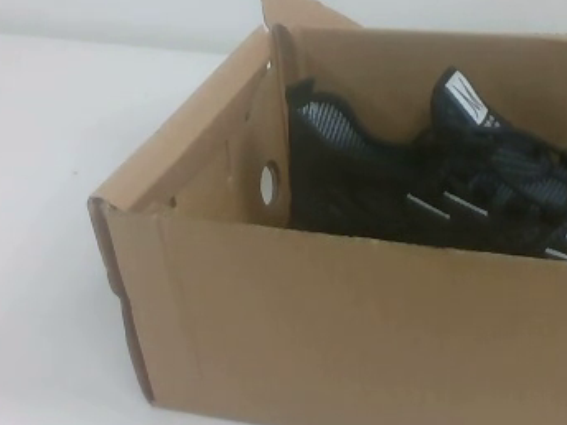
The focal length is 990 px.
closer one (the surface at (299, 200), the shoe at pixel (503, 188)): The shoe at pixel (503, 188)
closer one (the surface at (84, 317), the surface at (554, 404)): The surface at (554, 404)
closer one (the surface at (89, 369), the box at pixel (468, 345)): The box at pixel (468, 345)
closer one (the surface at (531, 394), the surface at (543, 117)): The surface at (531, 394)
sensor-to-surface at (467, 89) distance: 52.3 cm
3D distance between the box at pixel (468, 345) and the shoe at pixel (503, 188): 13.6 cm
the surface at (467, 89) / the surface at (299, 200) distance: 12.5 cm
